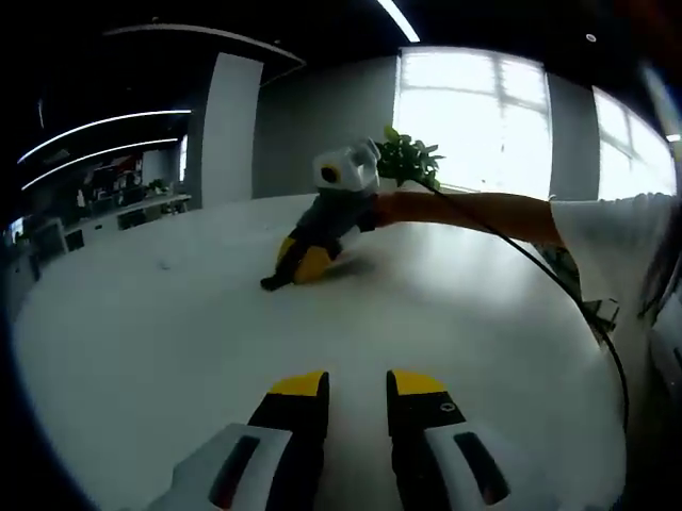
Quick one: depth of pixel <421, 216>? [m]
It's 0.311 m away.
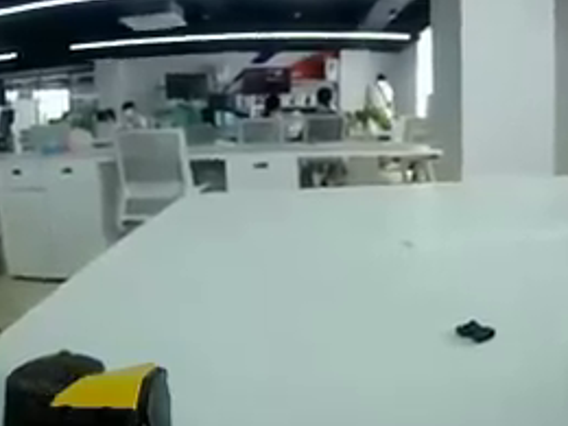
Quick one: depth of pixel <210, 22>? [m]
It's 5.569 m away.
